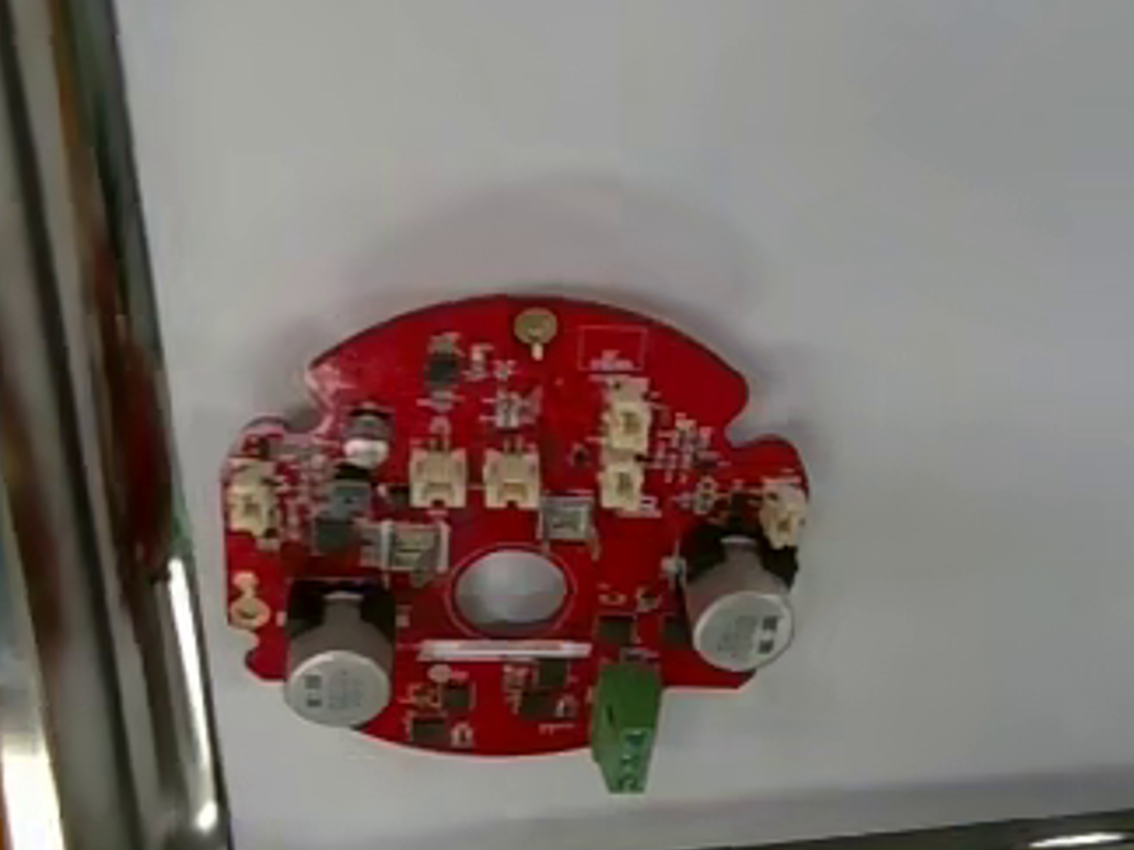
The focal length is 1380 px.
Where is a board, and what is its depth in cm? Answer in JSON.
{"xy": [512, 529], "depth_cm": 21.6}
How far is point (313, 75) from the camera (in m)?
0.200
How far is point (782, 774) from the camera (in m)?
0.250
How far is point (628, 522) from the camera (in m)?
0.216
